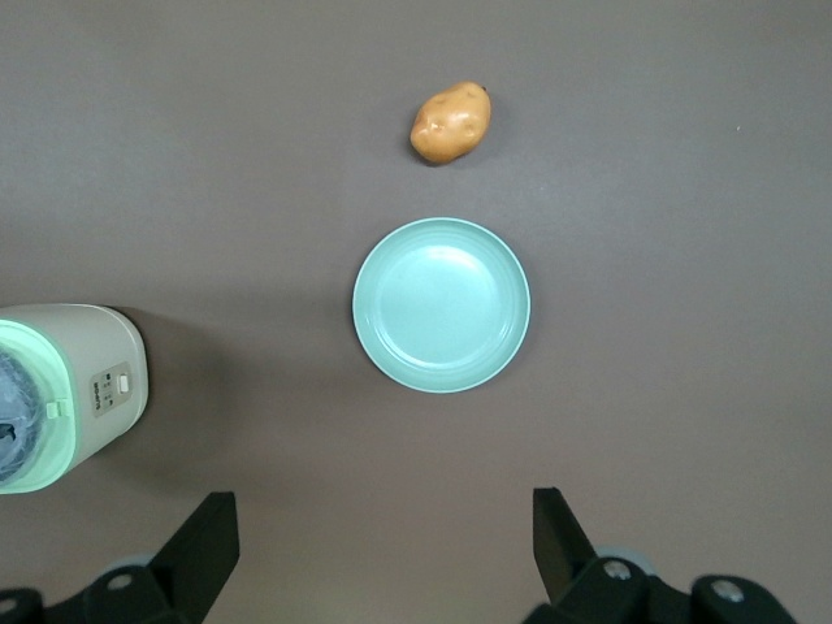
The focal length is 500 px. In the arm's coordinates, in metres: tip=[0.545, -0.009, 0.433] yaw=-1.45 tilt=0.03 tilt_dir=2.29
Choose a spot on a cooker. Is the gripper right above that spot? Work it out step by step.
Cooker: pixel (65, 389)
Spot straight below the gripper: (423, 305)
Offset right in the image ≈ -0.314 m
Offset up in the image ≈ -0.048 m
Image right, in the arm's axes = (cos(yaw), sin(yaw)) = (cos(-1.45), sin(-1.45)) = (0.121, -0.993)
Image up, in the arm's axes = (-sin(yaw), cos(yaw)) = (0.993, 0.121)
Move = offset right × image right + offset up × image up = -0.314 × (0.121, -0.993) + (-0.048) × (0.993, 0.121) = (-0.086, 0.306) m
New position = tip + move = (0.545, -0.009) + (-0.086, 0.306) = (0.459, 0.297) m
Length of the move = √((-0.086)² + 0.306²) = 0.318 m
Lined up (within 0.02 m)? 0.318 ≥ 0.02, so no
